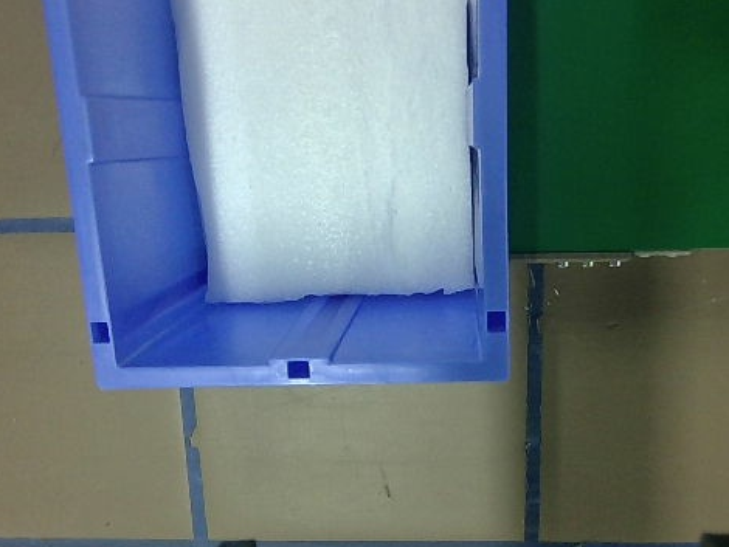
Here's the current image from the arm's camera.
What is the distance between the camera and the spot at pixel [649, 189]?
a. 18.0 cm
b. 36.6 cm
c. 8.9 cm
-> b
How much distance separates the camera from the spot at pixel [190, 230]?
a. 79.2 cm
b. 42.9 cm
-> b
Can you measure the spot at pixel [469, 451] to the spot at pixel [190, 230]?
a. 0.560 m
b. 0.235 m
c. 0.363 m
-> b
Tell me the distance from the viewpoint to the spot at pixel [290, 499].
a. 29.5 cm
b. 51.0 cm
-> b
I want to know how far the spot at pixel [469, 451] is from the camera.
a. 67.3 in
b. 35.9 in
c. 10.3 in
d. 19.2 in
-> d
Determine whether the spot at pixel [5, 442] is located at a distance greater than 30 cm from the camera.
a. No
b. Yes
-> b
